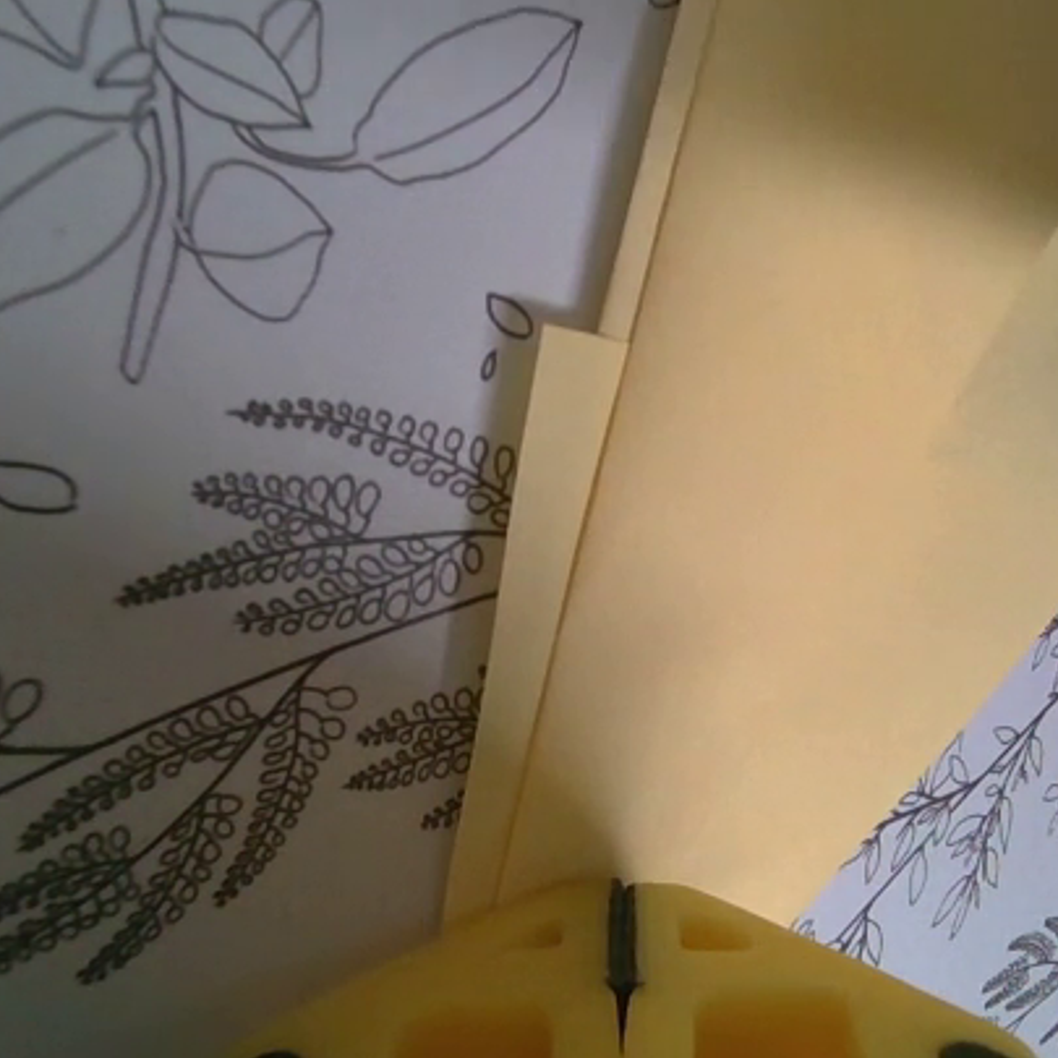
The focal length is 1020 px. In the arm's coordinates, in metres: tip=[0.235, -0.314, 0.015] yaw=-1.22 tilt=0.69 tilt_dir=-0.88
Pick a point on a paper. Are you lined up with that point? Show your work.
Paper: at (818, 562)
Where the gripper would land if lowered vertically: (602, 923)
Error right in the image ≈ 0.026 m
Error up in the image ≈ 0.031 m
Image right, in the arm's axes = (cos(yaw), sin(yaw)) = (cos(-1.22), sin(-1.22)) = (0.344, -0.939)
Image up, in the arm's axes = (-sin(yaw), cos(yaw)) = (0.939, 0.344)
Move = error right · image right + error up · image up = 0.026 · (0.344, -0.939) + 0.031 · (0.939, 0.344) = (0.038, -0.014) m
Goal = tip + move = (0.235, -0.314) + (0.038, -0.014) = (0.273, -0.328) m
Distance to move = √(0.038² + (-0.014)²) = 0.040 m
Lined up (within 0.02 m)? 0.040 ≥ 0.02, so no
